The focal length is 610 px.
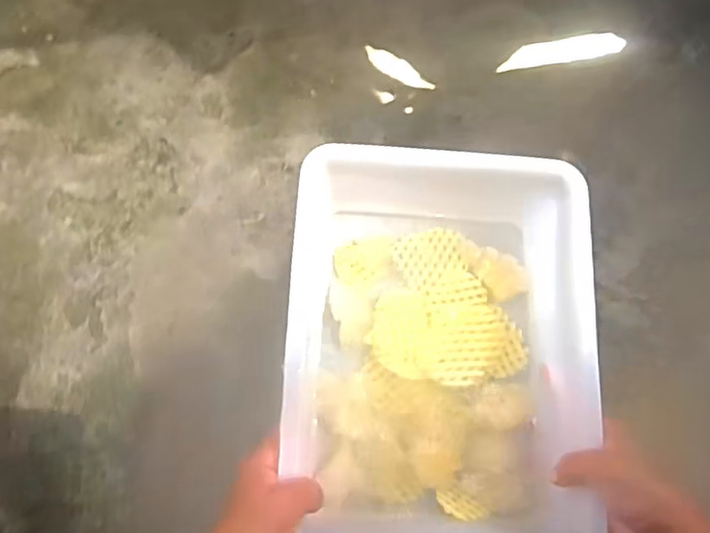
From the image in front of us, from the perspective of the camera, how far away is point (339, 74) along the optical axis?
1554mm

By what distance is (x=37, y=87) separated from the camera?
4.993 feet

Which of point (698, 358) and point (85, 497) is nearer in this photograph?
point (85, 497)

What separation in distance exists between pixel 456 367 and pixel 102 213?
3.702 feet

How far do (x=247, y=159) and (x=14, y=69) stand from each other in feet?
2.144

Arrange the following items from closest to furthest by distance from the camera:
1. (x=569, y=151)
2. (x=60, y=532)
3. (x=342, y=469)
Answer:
(x=342, y=469) → (x=60, y=532) → (x=569, y=151)

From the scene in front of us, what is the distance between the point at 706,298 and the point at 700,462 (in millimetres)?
357

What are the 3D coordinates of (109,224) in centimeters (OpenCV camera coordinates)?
(-56.4, -9.5, 140.1)

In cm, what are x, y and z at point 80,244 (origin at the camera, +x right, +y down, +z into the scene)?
(-62.1, -4.9, 137.5)

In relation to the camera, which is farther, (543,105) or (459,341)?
(543,105)

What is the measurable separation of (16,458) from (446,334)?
1.044 meters

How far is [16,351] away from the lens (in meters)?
1.265

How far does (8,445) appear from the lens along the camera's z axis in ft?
3.934

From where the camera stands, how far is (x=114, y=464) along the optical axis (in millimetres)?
1209

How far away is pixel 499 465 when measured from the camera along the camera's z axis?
50.2 cm

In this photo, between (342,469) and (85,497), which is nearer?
(342,469)

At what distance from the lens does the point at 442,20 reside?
1587 millimetres

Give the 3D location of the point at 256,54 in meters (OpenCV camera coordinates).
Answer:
(-0.255, -0.547, 1.577)

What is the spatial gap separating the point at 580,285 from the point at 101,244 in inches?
45.97

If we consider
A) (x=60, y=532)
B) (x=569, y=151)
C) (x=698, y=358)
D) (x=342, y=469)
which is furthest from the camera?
(x=569, y=151)

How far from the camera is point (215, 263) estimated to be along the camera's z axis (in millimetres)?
1372

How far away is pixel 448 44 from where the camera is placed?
1.580 meters

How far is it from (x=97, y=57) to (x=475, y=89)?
974mm
